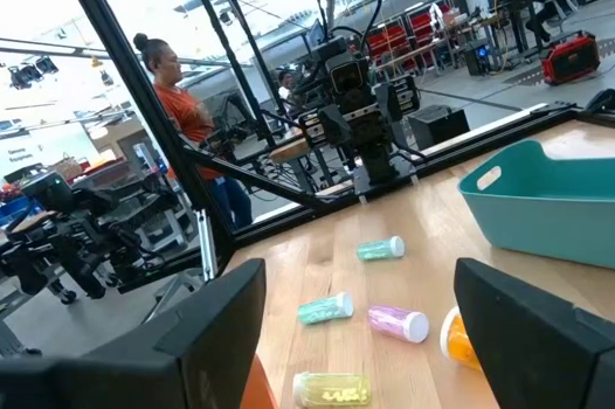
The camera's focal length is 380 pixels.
Query: How far is the teal bin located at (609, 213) from my fingertips (inches)?
Result: around 11.0 inches
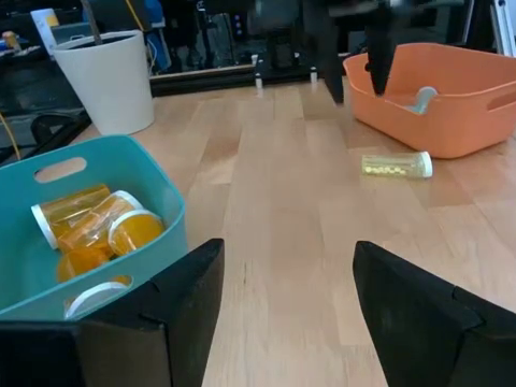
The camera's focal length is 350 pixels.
Query: How far is the yellow bottle located at (138, 227) from my fingertips (inches)?
Result: around 8.5 inches
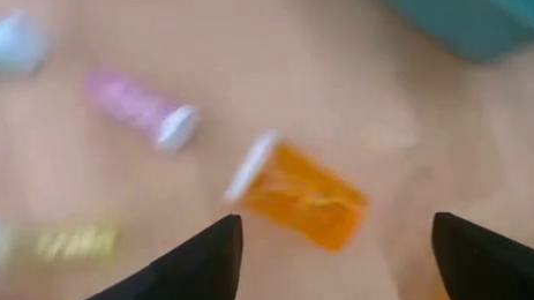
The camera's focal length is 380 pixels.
Query: How far is the teal bin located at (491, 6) from my fingertips (inches)?
Result: around 5.7 inches
